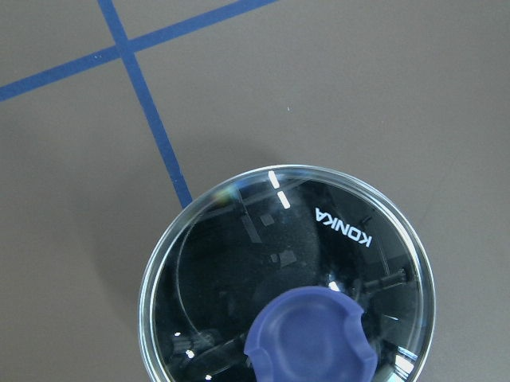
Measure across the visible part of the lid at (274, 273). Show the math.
True span ≈ 16.9 cm
Edges: (145, 273), (430, 273)
Apparent span = 430 - 145 = 285 px
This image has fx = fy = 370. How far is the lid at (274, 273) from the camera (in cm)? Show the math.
Distance = focal length · true span / apparent span = 370 · 16.9 / 285 = 21.9 cm
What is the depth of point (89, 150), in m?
0.283
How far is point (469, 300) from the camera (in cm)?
31.8
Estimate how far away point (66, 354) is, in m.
0.288
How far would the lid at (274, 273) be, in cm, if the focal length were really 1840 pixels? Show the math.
Distance = focal length · true span / apparent span = 1840 · 16.9 / 285 = 109.1 cm
